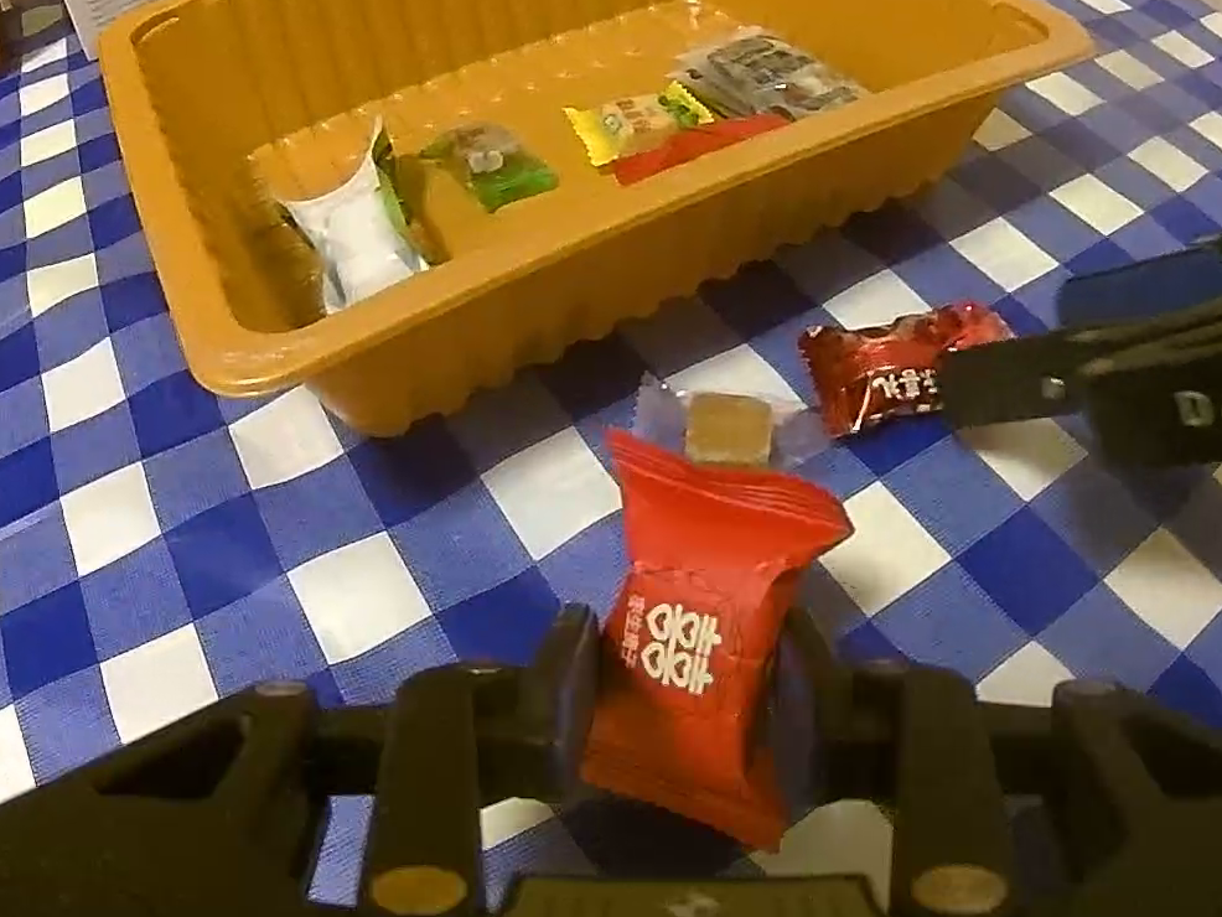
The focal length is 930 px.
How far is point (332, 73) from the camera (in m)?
0.315
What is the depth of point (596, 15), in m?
0.367
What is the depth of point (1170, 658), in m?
0.194
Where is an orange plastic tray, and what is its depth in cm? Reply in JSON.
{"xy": [511, 5], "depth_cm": 34.4}
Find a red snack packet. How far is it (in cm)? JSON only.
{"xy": [724, 543], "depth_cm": 14.7}
